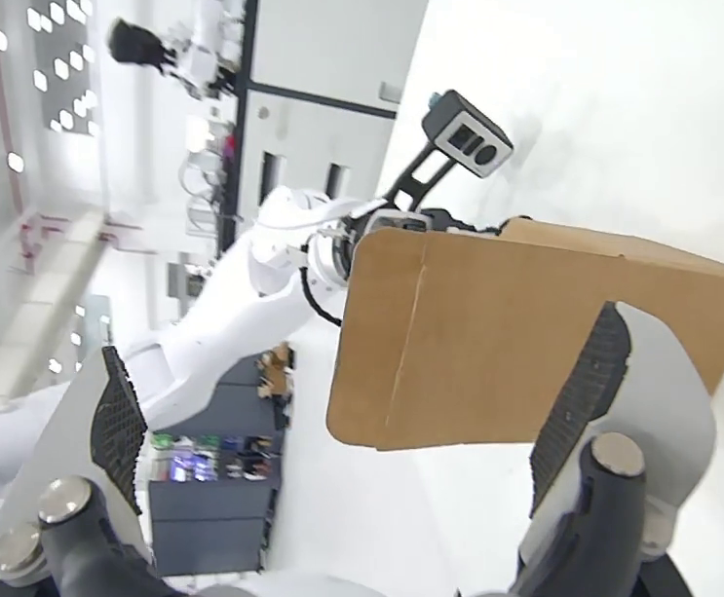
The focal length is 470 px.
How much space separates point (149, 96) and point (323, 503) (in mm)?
5060

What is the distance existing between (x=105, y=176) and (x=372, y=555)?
5554 mm

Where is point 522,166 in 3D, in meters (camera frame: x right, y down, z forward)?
(0.123, -0.104, 0.375)

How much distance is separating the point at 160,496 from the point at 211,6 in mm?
4018

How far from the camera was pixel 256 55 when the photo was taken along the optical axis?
2.674 ft

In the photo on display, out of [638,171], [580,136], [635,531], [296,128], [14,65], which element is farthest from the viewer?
[14,65]

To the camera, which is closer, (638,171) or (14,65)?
(638,171)

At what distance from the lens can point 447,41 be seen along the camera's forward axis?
537 millimetres

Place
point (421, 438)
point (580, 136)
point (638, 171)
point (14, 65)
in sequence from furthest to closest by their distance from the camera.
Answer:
1. point (14, 65)
2. point (580, 136)
3. point (638, 171)
4. point (421, 438)

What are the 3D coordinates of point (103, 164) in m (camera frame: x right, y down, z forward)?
(-3.239, -1.642, 5.846)

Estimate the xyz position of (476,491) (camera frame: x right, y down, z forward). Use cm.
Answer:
(9.1, 16.3, 38.5)

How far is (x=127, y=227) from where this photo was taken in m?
5.898

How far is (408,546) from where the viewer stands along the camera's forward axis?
1.885m

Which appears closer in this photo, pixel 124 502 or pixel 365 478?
pixel 124 502

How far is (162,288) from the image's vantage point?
18.727 feet

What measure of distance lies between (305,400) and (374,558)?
6.448 ft

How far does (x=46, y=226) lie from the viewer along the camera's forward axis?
568.8cm

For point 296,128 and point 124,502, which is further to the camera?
point 296,128

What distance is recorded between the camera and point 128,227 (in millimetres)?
5899

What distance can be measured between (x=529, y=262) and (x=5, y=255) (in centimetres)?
663.7

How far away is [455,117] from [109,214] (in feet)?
21.599

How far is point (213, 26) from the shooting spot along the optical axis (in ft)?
5.818

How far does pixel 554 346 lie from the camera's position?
0.169 m
